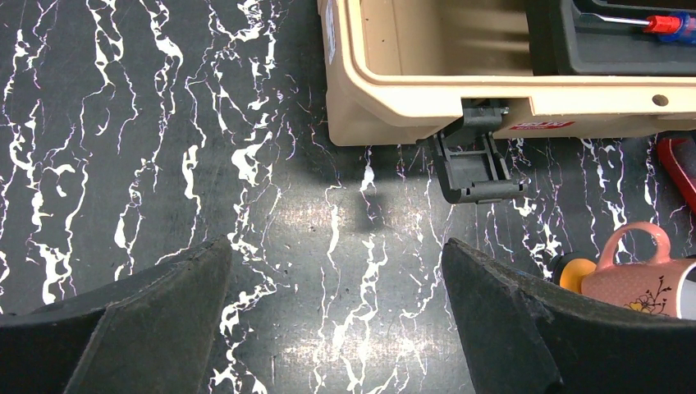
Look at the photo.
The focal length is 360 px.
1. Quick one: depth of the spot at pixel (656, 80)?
About 9.6 in
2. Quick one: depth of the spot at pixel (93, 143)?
About 12.9 in
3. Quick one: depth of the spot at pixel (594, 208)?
About 16.9 in
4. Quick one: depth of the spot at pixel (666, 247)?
About 12.4 in
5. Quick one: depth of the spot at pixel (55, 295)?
About 12.0 in
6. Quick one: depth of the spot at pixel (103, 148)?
About 12.9 in
